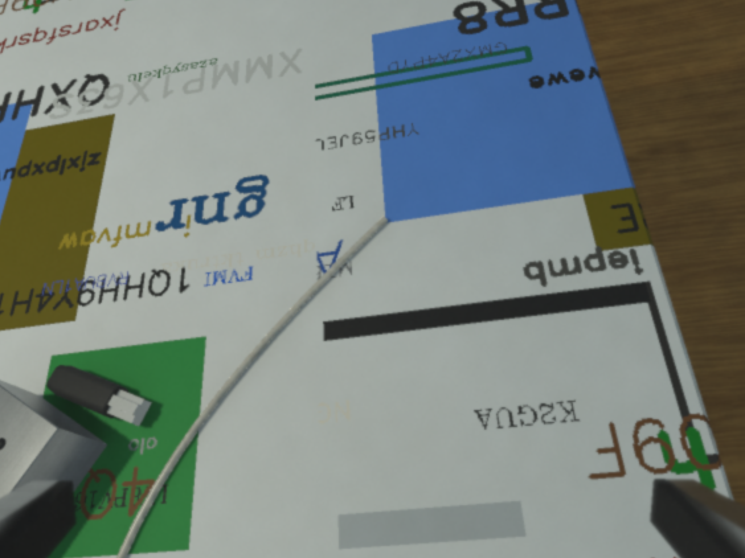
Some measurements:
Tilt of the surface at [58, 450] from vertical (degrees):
0
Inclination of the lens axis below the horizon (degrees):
62
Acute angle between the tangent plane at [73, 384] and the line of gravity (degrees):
90
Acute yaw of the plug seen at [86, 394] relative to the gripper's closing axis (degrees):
22
